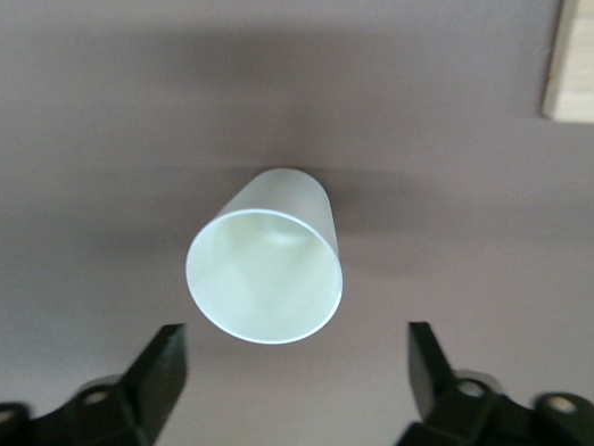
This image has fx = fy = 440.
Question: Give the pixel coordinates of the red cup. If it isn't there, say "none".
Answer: none

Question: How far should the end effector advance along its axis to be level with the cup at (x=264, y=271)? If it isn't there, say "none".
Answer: Approximately 9.9 centimetres

